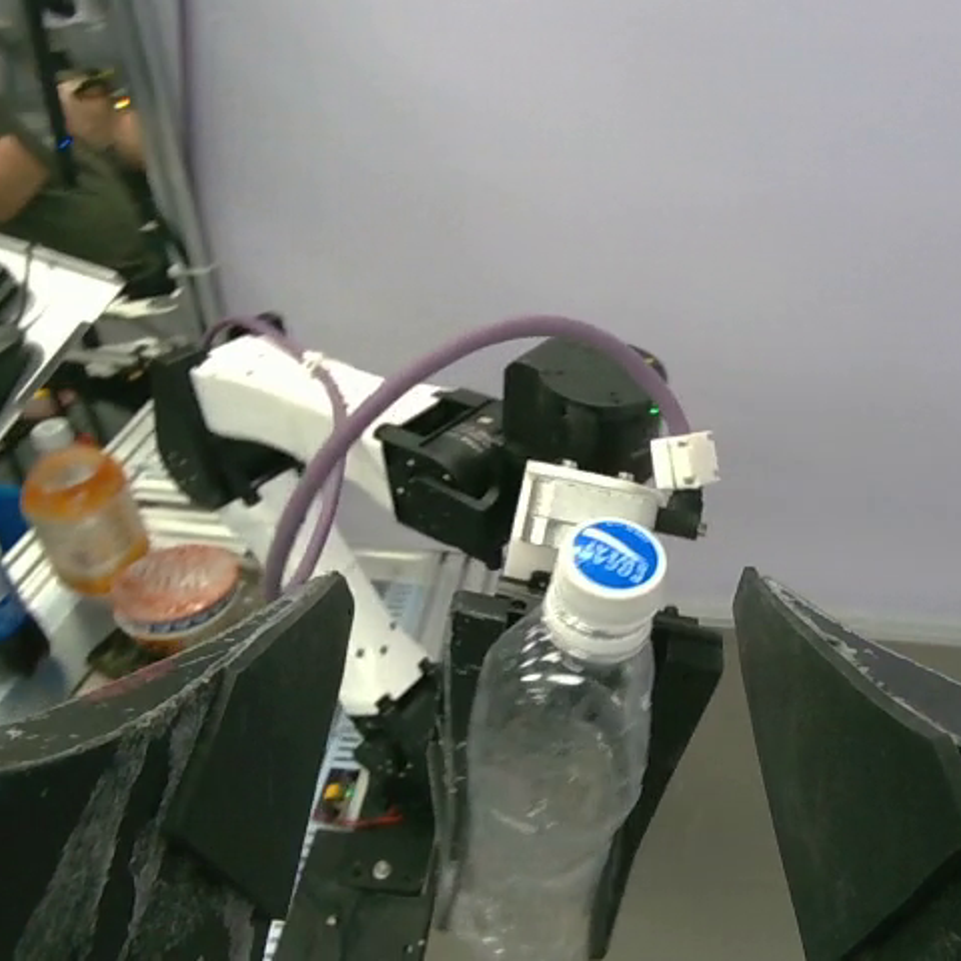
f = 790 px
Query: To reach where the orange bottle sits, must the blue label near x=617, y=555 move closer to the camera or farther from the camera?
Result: farther
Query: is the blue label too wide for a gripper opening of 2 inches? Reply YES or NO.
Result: NO
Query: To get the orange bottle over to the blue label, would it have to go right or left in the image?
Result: right
